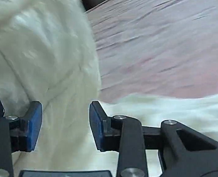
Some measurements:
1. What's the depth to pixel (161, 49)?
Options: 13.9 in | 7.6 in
13.9 in
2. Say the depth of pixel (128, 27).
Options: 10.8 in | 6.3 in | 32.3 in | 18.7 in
18.7 in
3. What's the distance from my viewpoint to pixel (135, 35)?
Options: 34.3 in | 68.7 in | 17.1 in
17.1 in
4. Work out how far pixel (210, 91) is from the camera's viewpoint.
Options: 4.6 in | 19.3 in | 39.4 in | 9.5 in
9.5 in
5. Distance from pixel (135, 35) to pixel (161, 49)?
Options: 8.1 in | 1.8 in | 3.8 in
3.8 in
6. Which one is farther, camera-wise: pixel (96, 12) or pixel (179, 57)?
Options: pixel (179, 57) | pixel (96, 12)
pixel (96, 12)
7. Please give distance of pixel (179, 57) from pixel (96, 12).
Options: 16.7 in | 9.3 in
16.7 in
